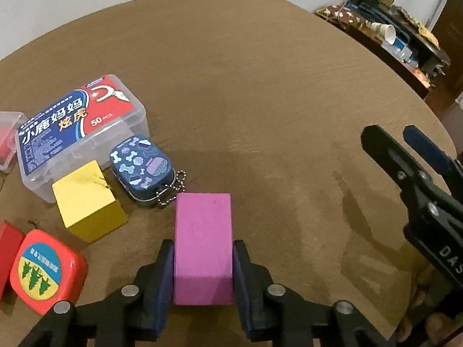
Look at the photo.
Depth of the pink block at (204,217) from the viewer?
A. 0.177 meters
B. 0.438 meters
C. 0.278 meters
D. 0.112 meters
D
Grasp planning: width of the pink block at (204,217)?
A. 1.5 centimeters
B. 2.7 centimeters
B
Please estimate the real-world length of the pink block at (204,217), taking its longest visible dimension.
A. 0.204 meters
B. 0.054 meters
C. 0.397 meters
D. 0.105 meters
B
